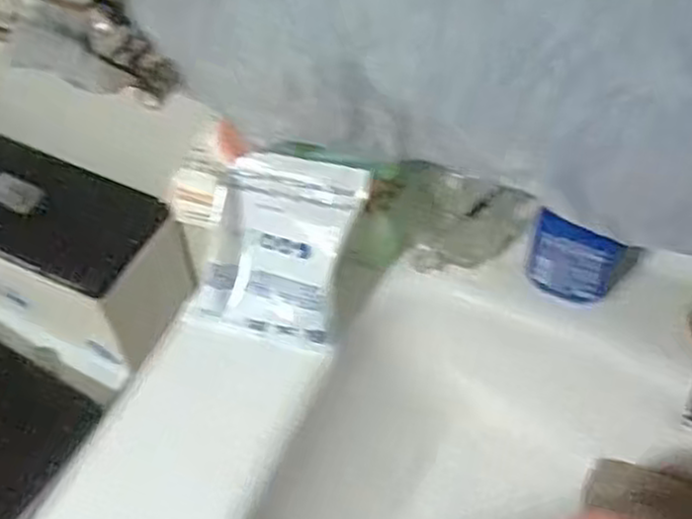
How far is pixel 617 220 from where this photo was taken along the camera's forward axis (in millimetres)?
475

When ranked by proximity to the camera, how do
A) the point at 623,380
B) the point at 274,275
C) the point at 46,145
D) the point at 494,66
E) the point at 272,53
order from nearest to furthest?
1. the point at 494,66
2. the point at 272,53
3. the point at 274,275
4. the point at 623,380
5. the point at 46,145

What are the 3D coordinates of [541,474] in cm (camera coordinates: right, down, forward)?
(17.1, 19.0, 70.3)

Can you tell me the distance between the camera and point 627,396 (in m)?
0.680

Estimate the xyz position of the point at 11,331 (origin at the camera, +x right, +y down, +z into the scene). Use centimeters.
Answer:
(-51.0, 11.0, 113.6)

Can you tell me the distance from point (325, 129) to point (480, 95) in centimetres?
13.8

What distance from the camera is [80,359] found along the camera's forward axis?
1116mm

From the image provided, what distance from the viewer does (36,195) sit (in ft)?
3.392

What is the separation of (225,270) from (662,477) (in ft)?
1.342

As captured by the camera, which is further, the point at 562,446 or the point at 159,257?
the point at 159,257

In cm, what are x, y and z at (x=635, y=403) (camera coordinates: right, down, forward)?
(24.3, 12.2, 67.9)

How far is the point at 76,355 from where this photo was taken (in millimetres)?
1113

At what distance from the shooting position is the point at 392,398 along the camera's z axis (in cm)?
69.9

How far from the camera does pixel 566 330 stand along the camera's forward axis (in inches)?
26.93

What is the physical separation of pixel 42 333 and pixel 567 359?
2.547 ft

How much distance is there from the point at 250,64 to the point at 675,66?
0.272 metres

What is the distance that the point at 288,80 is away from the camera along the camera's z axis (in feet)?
1.714

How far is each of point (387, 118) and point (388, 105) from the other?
0.013 m

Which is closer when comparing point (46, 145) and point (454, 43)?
point (454, 43)

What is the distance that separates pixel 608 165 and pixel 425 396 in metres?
0.323

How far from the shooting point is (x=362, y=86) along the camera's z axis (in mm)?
496

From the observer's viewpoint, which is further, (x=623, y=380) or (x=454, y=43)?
(x=623, y=380)

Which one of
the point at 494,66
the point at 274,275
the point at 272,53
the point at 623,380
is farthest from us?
the point at 623,380
